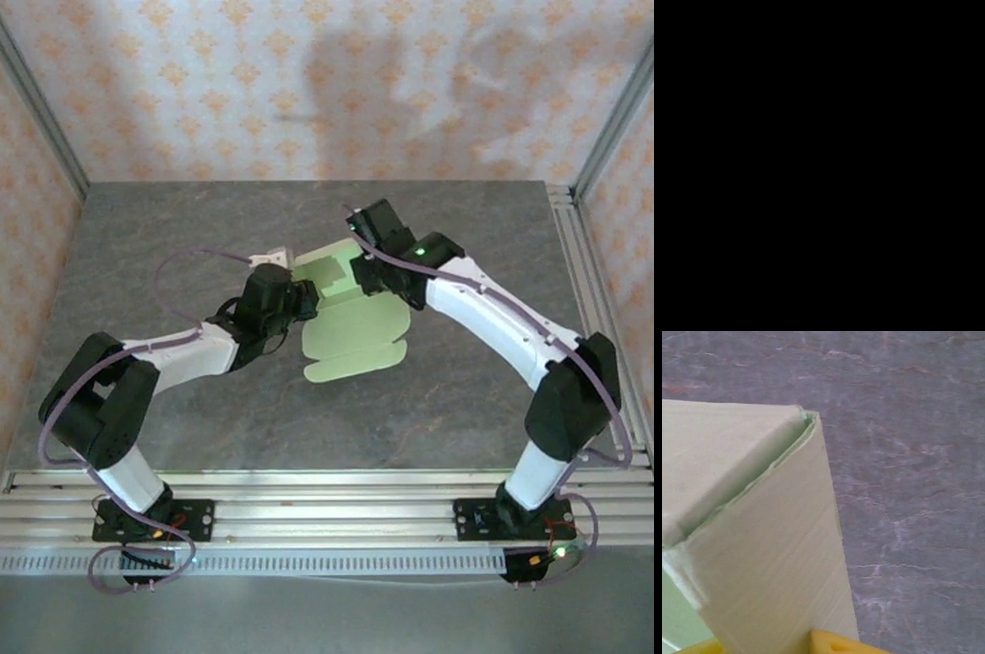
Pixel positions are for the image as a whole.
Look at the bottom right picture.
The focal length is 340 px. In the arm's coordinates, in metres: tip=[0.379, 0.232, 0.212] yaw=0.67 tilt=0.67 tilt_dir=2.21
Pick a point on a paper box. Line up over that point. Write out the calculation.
Paper box: pixel (755, 557)
Spot straight below the gripper: (776, 645)
Offset right in the picture: about -0.005 m
Offset up in the picture: about 0.022 m
Picture right, in the arm's axes = (cos(yaw), sin(yaw)) = (cos(0.67), sin(0.67)) = (0.784, 0.621)
Picture up, in the arm's axes = (-sin(yaw), cos(yaw)) = (-0.621, 0.784)
Move = offset right * picture right + offset up * picture up = -0.005 * (0.784, 0.621) + 0.022 * (-0.621, 0.784) = (-0.018, 0.014) m
Target = tip + move = (0.379, 0.232) + (-0.018, 0.014) = (0.361, 0.246) m
Distance to move = sqrt((-0.018)^2 + 0.014^2) = 0.023 m
Lined up already (within 0.02 m)? 0.023 >= 0.02, so no
